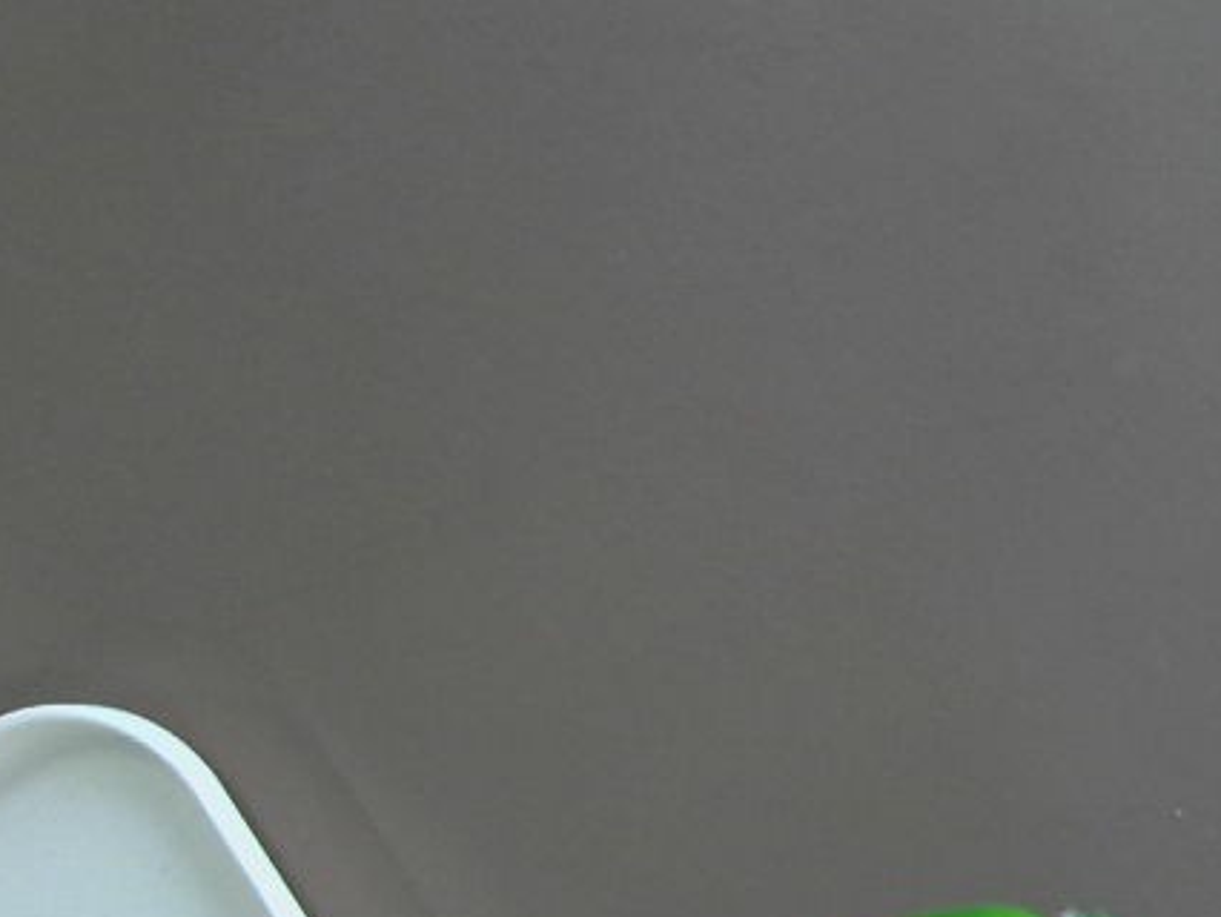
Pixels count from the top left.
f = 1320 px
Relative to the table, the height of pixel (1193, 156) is 0.0 centimeters.
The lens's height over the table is 24.5 centimeters.
